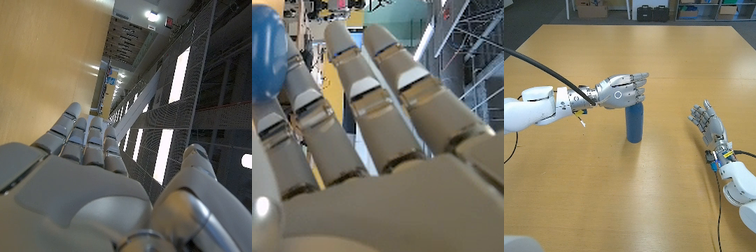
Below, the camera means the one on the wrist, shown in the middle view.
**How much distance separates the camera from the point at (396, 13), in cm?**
Approximately 560.4 cm

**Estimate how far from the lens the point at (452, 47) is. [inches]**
Approximately 221.1 in

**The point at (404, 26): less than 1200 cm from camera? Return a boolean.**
True

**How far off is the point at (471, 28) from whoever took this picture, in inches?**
Approximately 206.3 in

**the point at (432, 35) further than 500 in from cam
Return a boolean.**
False

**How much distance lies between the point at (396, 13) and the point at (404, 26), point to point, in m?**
Approximately 0.263 m

